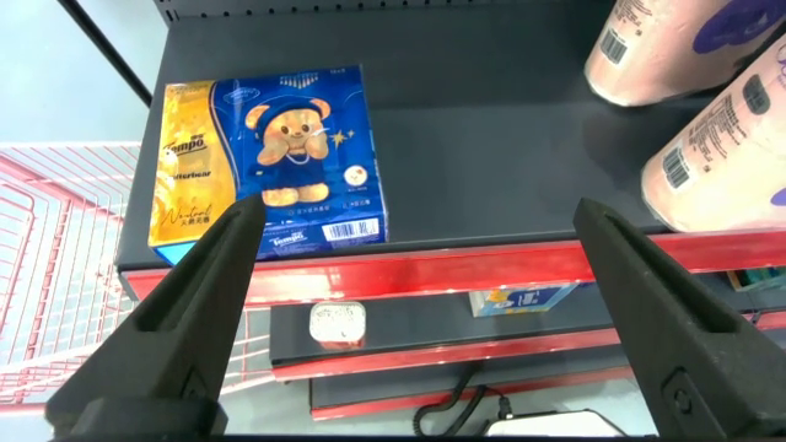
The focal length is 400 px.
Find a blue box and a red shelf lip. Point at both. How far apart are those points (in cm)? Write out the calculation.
Blue box: pixel (265, 135), depth: about 28.8 cm
Red shelf lip: pixel (448, 270), depth: about 31.5 cm
Gap in the image plane: about 16.9 cm
Depth gap = 31.5 - 28.8 = 2.7 cm
Straight-line distance = sqrt(gap in the image plane^2 + depth gap^2) = sqrt(16.9^2 + 2.7^2) = 17.1 cm
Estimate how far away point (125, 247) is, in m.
0.301
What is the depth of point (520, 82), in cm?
38.1
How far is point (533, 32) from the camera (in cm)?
41.2
